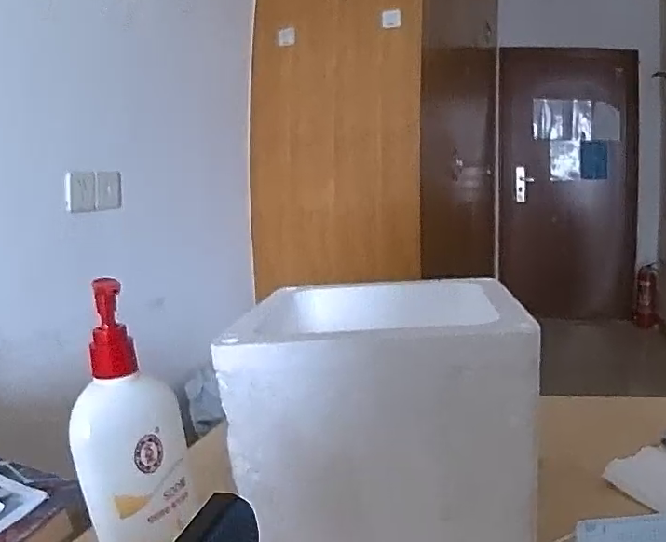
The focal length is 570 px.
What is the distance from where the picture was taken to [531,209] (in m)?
3.92

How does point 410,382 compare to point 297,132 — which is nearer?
point 410,382

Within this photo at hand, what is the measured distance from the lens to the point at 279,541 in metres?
0.30

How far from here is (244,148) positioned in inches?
73.93

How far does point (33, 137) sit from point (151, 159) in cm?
40.6

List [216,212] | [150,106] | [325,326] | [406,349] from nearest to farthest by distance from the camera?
[406,349] < [325,326] < [150,106] < [216,212]

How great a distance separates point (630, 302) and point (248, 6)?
3312mm

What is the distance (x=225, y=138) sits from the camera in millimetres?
1762

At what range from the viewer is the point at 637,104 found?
354.7cm

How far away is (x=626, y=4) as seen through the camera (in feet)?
11.43

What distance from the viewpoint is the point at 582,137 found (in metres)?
3.73

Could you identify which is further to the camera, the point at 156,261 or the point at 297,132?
the point at 297,132

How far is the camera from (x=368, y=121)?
5.753ft

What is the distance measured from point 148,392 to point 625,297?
4075 mm

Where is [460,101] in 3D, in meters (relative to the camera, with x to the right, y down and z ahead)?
(0.524, -0.746, 2.390)

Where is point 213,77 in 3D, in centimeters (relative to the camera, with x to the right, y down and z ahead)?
(-38.8, -57.9, 166.4)

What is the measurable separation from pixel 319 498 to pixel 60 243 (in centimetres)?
105.6

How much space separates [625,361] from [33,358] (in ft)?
9.44

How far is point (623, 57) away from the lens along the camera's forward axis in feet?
11.62

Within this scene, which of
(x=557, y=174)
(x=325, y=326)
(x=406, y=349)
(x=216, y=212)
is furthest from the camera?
(x=557, y=174)

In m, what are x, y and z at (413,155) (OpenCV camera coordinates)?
(0.233, -0.352, 1.718)

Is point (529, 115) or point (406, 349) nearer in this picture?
point (406, 349)
